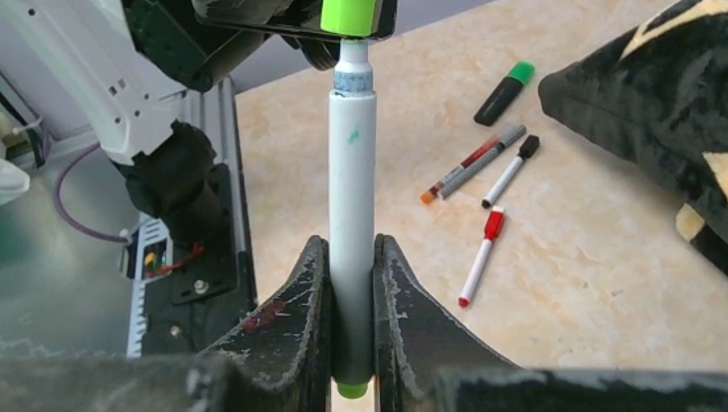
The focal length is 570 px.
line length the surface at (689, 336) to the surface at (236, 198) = 48.1 cm
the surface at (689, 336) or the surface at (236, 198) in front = the surface at (689, 336)
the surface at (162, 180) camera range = 55.0 cm
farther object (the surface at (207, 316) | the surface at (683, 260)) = the surface at (207, 316)
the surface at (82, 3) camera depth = 46.2 cm
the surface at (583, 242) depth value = 52.4 cm
